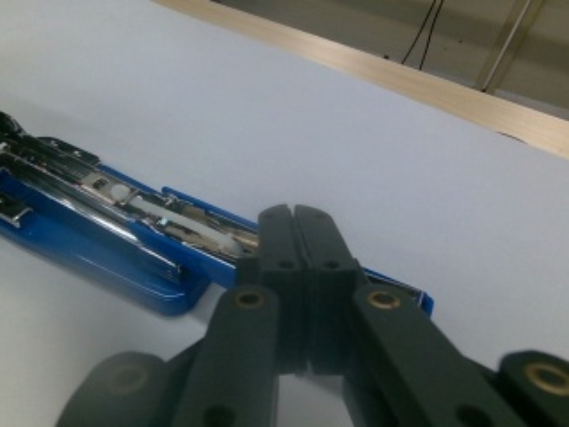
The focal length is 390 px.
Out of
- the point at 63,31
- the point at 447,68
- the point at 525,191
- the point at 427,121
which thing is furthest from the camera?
the point at 447,68

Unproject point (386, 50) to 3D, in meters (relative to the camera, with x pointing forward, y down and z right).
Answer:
(1.376, -0.570, 0.355)

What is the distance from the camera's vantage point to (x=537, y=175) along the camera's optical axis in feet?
0.828

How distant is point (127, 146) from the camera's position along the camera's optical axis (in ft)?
0.757

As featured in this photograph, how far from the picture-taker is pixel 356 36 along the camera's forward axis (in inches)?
54.96

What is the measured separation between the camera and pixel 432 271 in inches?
7.43

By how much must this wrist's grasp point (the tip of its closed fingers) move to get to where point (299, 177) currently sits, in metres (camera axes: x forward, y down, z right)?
(0.115, -0.028, 0.008)

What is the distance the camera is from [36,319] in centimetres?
14.8

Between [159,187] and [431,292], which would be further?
[159,187]

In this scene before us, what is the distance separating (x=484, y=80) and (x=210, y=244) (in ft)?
4.662

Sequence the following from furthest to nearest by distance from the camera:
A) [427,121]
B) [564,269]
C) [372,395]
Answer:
[427,121] → [564,269] → [372,395]

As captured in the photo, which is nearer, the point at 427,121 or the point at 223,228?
the point at 223,228

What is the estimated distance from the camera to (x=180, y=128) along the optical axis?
0.816 feet

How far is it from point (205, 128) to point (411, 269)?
15.3cm

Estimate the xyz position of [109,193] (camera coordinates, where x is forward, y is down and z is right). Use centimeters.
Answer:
(15.8, -0.9, -7.4)

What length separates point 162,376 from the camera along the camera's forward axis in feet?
0.169

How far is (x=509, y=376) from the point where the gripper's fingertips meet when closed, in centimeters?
6.8

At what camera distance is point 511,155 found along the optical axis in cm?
26.4

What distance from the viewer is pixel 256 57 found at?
0.332m

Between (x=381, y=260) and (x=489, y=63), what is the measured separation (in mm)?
1337

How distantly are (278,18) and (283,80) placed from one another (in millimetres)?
1344

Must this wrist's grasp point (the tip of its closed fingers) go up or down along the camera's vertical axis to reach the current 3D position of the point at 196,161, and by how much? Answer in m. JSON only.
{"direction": "up", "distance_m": 0.038}

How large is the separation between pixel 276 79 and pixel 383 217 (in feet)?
0.517

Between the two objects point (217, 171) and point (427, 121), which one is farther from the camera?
point (427, 121)

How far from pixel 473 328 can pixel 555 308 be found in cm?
4.3

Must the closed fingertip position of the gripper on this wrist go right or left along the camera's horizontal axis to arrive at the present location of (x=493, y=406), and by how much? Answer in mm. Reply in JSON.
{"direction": "right", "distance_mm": 23}

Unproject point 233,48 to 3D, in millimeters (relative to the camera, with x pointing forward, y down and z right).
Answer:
(341, -147, -46)
